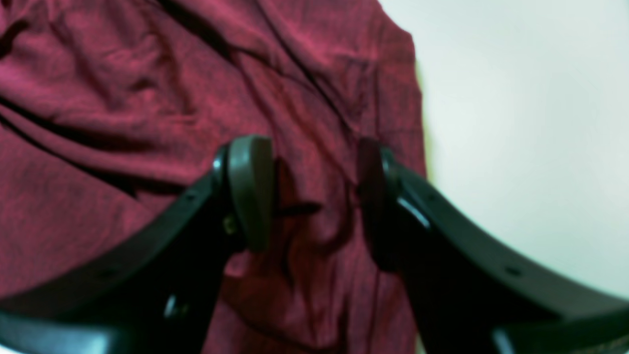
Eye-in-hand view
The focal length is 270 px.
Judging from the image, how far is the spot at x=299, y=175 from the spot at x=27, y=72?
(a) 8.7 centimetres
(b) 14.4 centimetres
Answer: b
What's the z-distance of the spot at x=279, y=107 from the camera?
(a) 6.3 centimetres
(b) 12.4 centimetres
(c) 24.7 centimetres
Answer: b
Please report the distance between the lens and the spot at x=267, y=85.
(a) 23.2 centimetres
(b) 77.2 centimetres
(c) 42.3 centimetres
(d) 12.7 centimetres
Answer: d
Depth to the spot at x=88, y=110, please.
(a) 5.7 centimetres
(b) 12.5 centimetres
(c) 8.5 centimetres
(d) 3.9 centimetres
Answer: b
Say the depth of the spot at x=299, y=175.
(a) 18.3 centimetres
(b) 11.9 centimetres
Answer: b
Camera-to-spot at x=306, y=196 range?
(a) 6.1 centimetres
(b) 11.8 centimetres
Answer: b
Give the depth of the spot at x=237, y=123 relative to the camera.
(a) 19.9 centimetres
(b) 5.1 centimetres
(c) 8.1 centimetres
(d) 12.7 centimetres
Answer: d
